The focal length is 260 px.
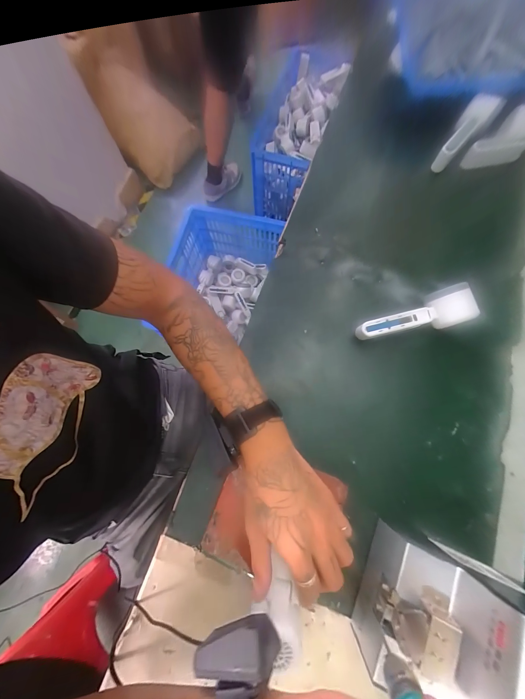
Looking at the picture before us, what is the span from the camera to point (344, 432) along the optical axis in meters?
0.383

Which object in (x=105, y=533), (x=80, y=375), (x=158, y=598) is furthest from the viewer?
(x=105, y=533)

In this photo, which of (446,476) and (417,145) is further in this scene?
(417,145)

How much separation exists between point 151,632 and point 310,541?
0.254 m

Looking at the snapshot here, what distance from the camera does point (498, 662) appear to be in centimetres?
19.8

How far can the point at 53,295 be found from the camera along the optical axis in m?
0.252

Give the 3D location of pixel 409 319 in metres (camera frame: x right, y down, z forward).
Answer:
(0.211, -0.043, 0.367)

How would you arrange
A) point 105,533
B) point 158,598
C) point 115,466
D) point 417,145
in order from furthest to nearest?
point 417,145 → point 105,533 → point 115,466 → point 158,598

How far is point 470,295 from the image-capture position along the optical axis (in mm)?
352

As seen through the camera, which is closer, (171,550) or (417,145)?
(171,550)

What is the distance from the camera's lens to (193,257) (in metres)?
0.933

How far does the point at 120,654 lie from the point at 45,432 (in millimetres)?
289

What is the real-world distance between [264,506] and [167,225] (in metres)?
1.296

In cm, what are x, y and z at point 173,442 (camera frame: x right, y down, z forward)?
(-17.1, 17.8, 48.9)

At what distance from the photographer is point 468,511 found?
0.333 meters

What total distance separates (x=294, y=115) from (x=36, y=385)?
117.2 cm

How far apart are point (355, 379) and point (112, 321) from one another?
2.166ft

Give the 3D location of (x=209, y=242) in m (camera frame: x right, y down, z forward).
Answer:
(-0.200, -0.407, 0.971)

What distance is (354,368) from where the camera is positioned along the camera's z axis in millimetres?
401

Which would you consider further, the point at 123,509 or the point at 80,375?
the point at 123,509

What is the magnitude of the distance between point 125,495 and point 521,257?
775 mm

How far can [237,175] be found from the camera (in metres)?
1.131

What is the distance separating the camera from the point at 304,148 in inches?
37.02
